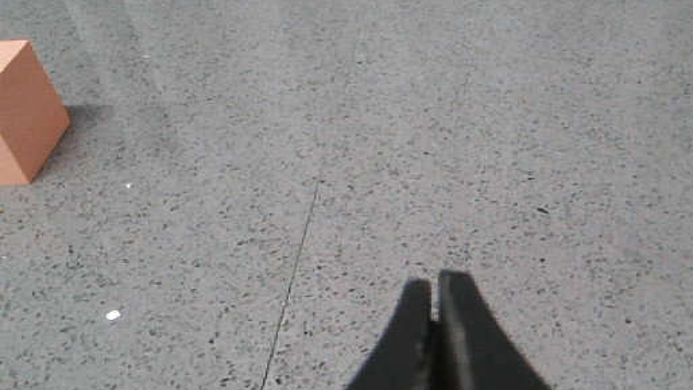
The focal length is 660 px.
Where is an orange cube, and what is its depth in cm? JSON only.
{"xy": [34, 118], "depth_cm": 39.3}
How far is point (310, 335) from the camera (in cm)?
29.5
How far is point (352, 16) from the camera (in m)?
0.52
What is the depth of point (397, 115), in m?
0.42
